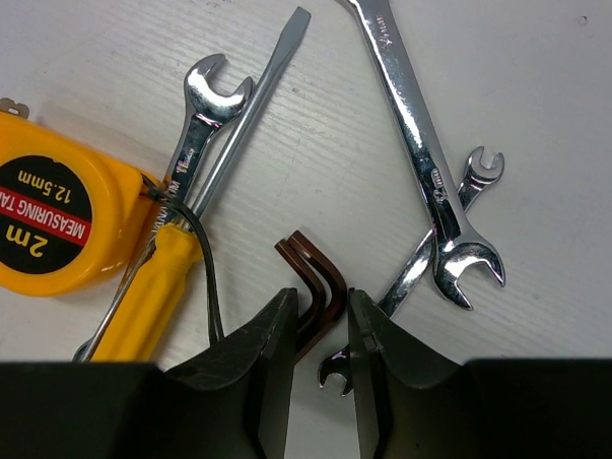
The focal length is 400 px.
Relative to the yellow tape measure at (50, 218), the gripper is on the right.
Considering only the image's vertical axis, the way the yellow tape measure at (50, 218) lies from the orange-handled screwdriver at (163, 288) is up.
For the orange-handled screwdriver at (163, 288) to line up with the gripper, a person would need to move it in this view to the right.
